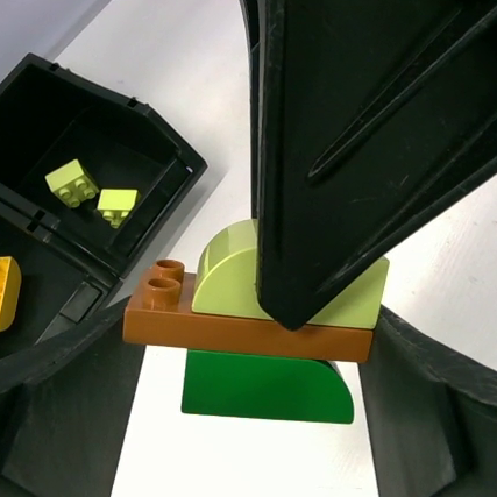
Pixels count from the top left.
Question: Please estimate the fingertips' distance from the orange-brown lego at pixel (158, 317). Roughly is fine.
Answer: 44 mm

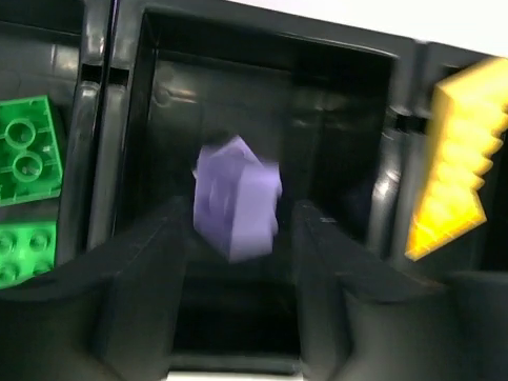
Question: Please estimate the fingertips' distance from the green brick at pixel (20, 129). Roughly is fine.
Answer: 120 mm

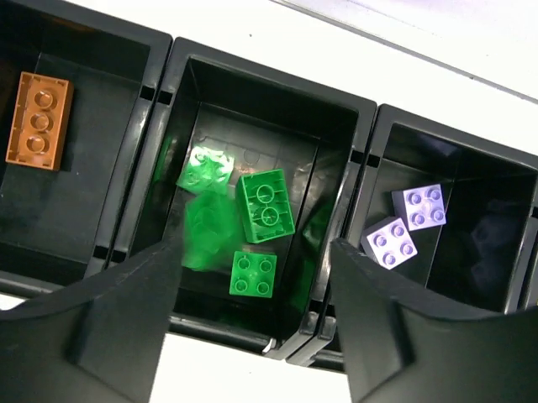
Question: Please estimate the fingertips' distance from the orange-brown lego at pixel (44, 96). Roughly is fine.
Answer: 194 mm

